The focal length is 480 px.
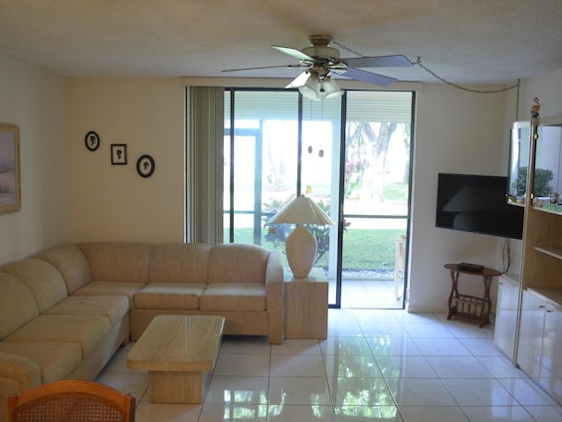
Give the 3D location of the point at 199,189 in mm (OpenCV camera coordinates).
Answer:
(-934, -245, 5496)

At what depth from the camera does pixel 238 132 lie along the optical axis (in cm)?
554

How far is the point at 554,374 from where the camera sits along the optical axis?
3.60m

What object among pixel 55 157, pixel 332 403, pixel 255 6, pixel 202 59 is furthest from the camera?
pixel 55 157

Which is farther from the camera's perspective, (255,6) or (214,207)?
(214,207)

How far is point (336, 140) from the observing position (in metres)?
5.63

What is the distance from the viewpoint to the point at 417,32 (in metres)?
3.24

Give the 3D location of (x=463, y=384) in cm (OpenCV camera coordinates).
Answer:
(146, 139, 387)

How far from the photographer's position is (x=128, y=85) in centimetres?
533

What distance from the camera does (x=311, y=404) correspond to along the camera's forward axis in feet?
11.5

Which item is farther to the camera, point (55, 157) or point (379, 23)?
point (55, 157)

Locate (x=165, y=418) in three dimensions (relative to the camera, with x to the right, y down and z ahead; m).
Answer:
(-0.79, 1.42, 3.27)

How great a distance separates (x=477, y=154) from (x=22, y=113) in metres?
4.76

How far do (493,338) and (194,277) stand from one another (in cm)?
310

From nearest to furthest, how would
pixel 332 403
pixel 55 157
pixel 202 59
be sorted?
pixel 332 403 → pixel 202 59 → pixel 55 157

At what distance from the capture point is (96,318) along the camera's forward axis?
150 inches

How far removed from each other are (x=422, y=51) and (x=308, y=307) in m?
2.53

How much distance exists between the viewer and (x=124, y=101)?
17.5 ft

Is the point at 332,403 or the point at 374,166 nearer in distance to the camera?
the point at 332,403

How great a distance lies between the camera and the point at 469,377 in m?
4.00

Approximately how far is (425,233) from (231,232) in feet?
7.39

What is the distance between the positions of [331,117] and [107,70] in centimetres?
248

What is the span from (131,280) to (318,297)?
1968 mm
